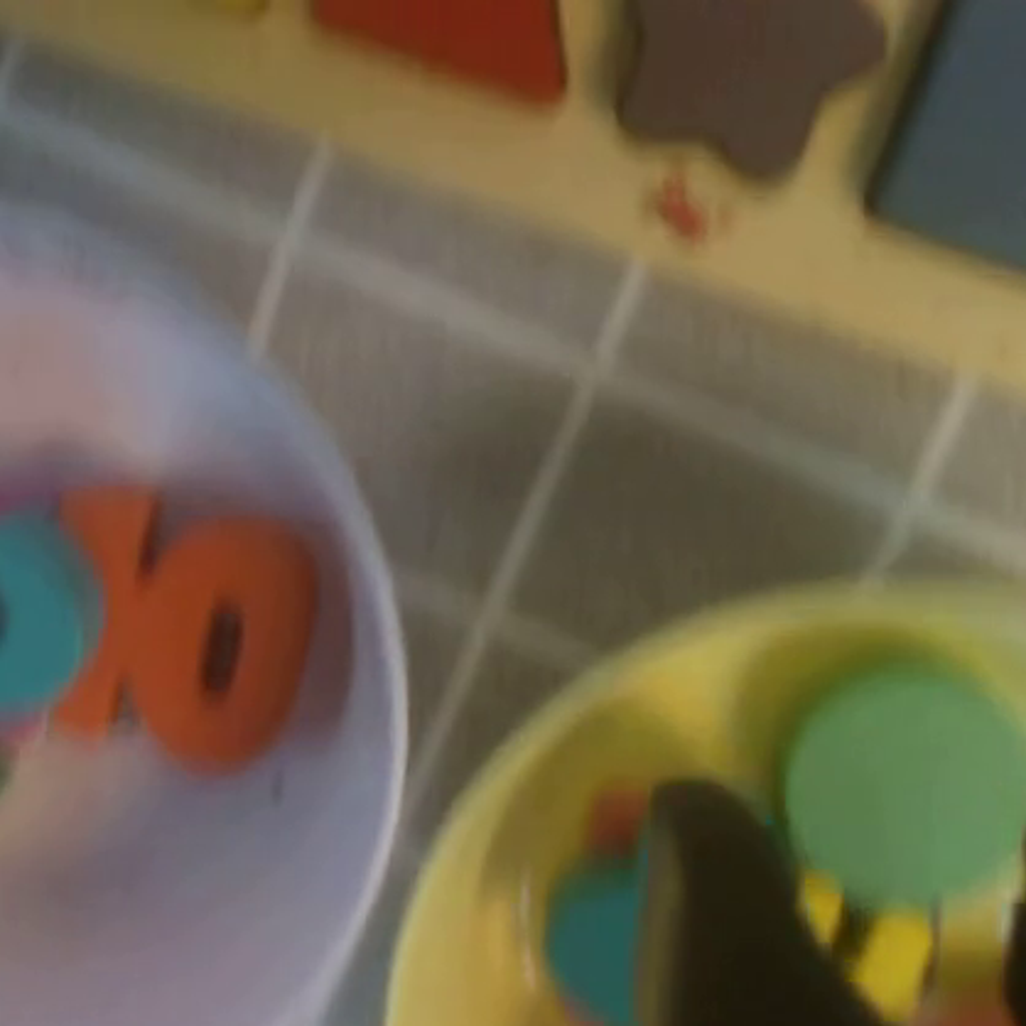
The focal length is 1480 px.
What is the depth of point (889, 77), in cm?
19.9
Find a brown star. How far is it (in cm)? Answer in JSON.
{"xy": [747, 74], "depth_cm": 19.6}
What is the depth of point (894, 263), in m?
0.204
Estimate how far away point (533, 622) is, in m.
0.226
